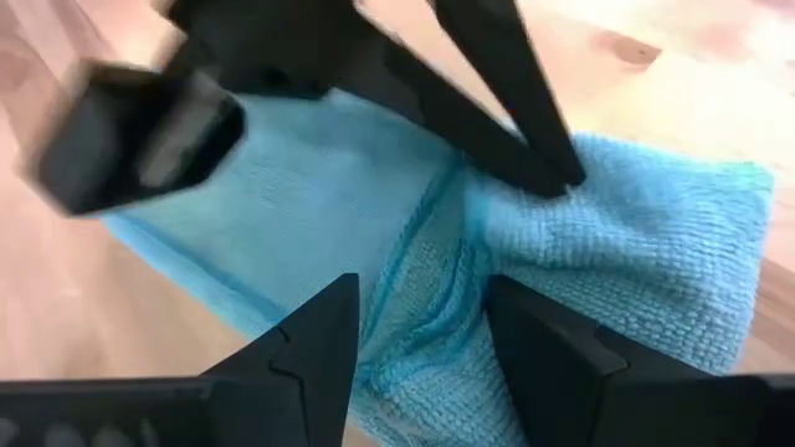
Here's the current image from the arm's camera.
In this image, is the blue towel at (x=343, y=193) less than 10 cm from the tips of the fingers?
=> yes
